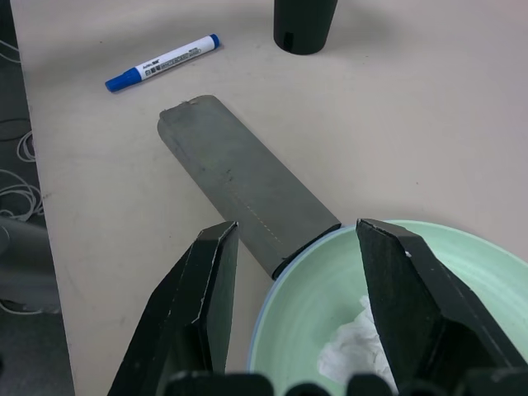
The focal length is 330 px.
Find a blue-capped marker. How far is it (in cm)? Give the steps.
Position in the image: (149, 69)
Edges: (107, 87), (218, 39)
Apparent size = sqrt((218 - 107)^2 + (87 - 39)^2) = 121 px
Actual size: about 9.8 cm
Distance = focal length * actual size / apparent size = 330 * 9.8 / 121 = 26.7 cm
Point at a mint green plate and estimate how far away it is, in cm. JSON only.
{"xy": [318, 307], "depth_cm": 14.2}
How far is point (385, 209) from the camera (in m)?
0.198
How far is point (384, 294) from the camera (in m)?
0.078
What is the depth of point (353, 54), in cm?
28.5
